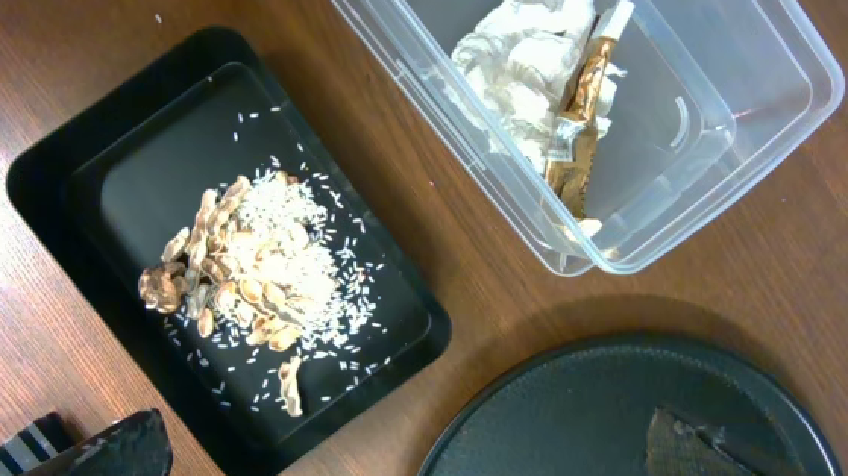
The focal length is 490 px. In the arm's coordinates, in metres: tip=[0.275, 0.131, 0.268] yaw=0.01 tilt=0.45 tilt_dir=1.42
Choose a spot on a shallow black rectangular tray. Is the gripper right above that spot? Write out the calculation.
Shallow black rectangular tray: at (62, 153)
Going straight down, the gripper lands at: (380, 301)
Error right in the image: about -0.221 m
Error up in the image: about 0.103 m
Image right, in the arm's axes = (cos(yaw), sin(yaw)) = (cos(0.01), sin(0.01)) = (1.000, 0.010)
Image up, in the arm's axes = (-sin(yaw), cos(yaw)) = (-0.010, 1.000)
Move = error right * image right + error up * image up = -0.221 * (1.000, 0.010) + 0.103 * (-0.010, 1.000) = (-0.222, 0.101) m
Target = tip + move = (0.275, 0.131) + (-0.222, 0.101) = (0.053, 0.232) m
Distance to move = sqrt((-0.222)^2 + 0.101^2) = 0.244 m
Lined up (within 0.02 m)? 0.244 >= 0.02, so no
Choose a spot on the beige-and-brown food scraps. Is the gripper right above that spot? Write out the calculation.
Beige-and-brown food scraps: at (252, 267)
Going straight down, the gripper lands at: (380, 301)
Error right in the image: about -0.094 m
Error up in the image: about 0.025 m
Image right, in the arm's axes = (cos(yaw), sin(yaw)) = (cos(0.01), sin(0.01)) = (1.000, 0.010)
Image up, in the arm's axes = (-sin(yaw), cos(yaw)) = (-0.010, 1.000)
Move = error right * image right + error up * image up = -0.094 * (1.000, 0.010) + 0.025 * (-0.010, 1.000) = (-0.094, 0.024) m
Target = tip + move = (0.275, 0.131) + (-0.094, 0.024) = (0.181, 0.155) m
Distance to move = sqrt((-0.094)^2 + 0.024^2) = 0.097 m
Lined up (within 0.02 m)? 0.097 >= 0.02, so no
